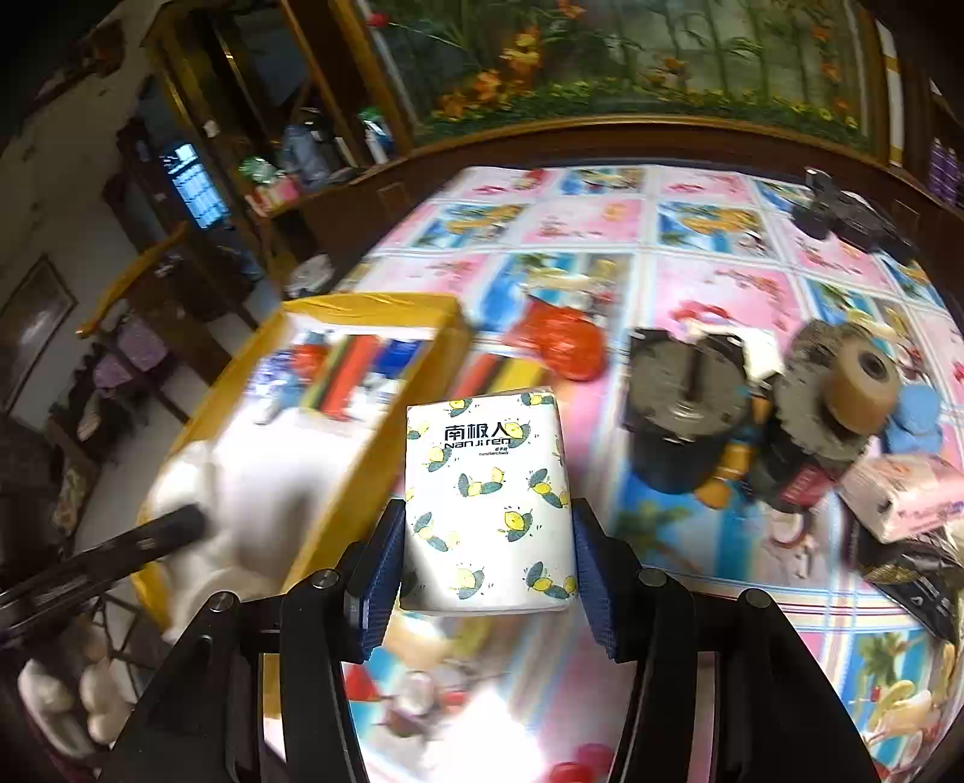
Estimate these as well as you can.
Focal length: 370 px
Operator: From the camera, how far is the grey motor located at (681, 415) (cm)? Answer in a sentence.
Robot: Seen from the camera, the grey motor located at (681, 415) lies at a depth of 13.7 cm.
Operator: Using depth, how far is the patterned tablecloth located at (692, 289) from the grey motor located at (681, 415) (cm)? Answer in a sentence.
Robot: Going straight from the patterned tablecloth located at (692, 289) to the grey motor located at (681, 415) covers 17.7 cm.
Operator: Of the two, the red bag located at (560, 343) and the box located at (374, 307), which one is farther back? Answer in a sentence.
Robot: Of the red bag located at (560, 343) and the box located at (374, 307), the more remote from the camera is the box.
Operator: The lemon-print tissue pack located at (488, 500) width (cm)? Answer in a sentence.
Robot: Measured across, the lemon-print tissue pack located at (488, 500) comes to 5.0 cm.
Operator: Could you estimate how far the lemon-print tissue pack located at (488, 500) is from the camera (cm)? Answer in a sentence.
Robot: The lemon-print tissue pack located at (488, 500) lies at roughly 10.8 cm from the camera.
